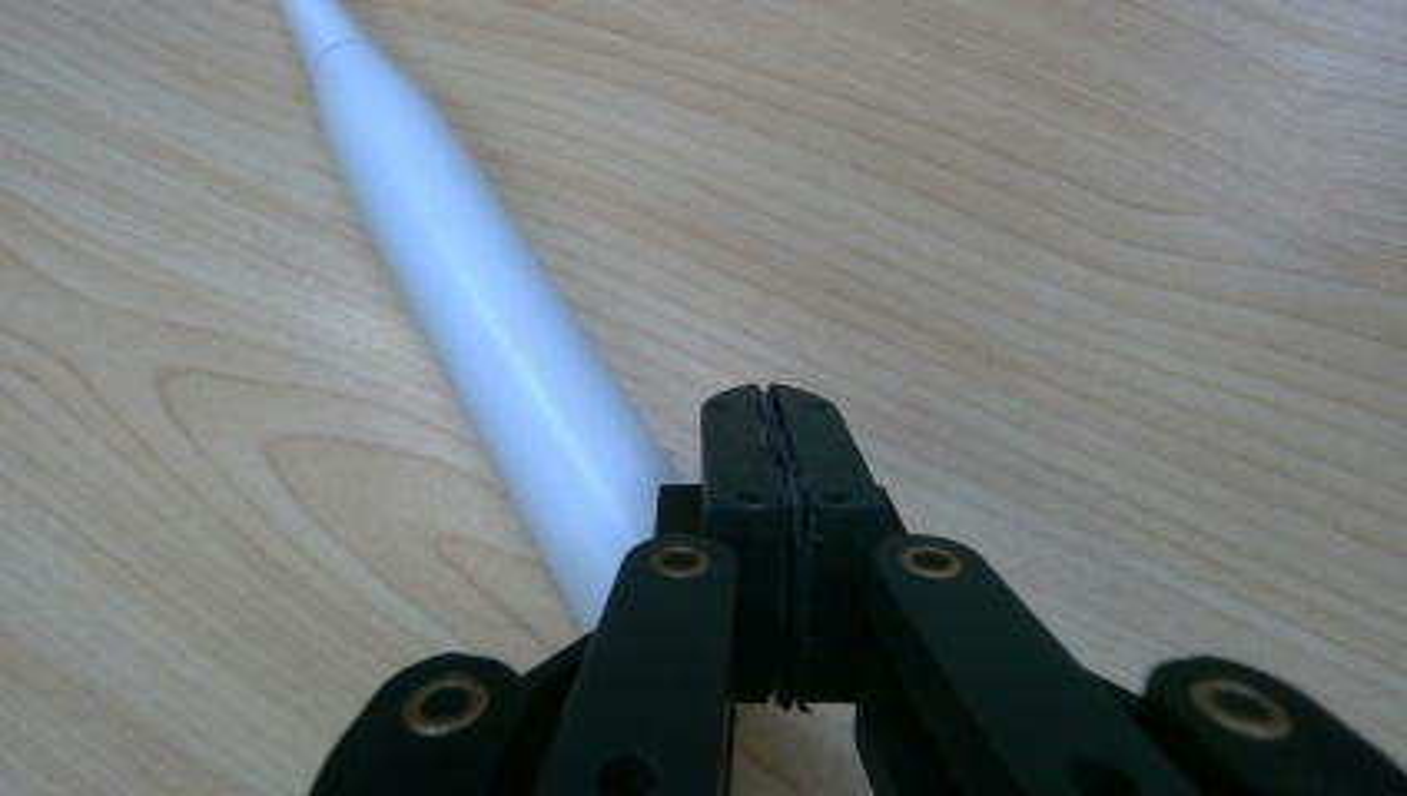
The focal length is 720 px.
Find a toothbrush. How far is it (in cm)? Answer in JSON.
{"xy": [482, 313], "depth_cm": 13.0}
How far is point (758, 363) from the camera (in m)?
0.140
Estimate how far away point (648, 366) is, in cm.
14.0
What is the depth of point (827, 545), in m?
0.076
